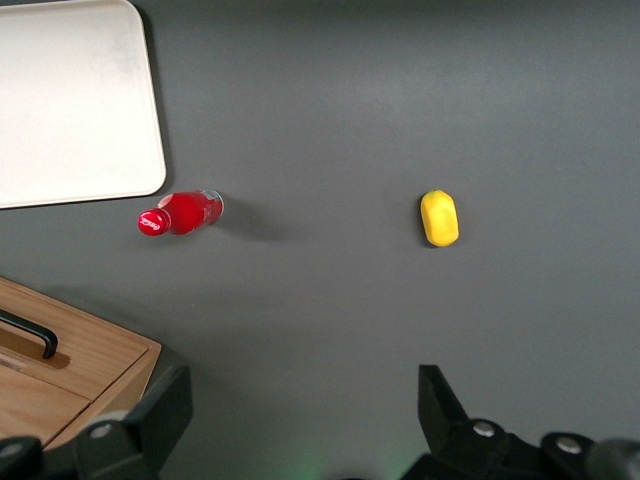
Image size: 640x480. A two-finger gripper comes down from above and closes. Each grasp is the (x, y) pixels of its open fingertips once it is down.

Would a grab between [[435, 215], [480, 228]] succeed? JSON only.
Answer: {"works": false, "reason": "finger_hits_object"}

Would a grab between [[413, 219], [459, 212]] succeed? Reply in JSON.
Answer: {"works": true}

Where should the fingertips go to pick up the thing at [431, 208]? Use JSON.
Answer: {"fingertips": [[414, 223], [458, 213]]}

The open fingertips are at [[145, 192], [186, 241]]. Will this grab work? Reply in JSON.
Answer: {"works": true}

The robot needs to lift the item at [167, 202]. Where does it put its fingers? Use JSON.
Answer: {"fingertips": [[161, 196], [176, 238]]}

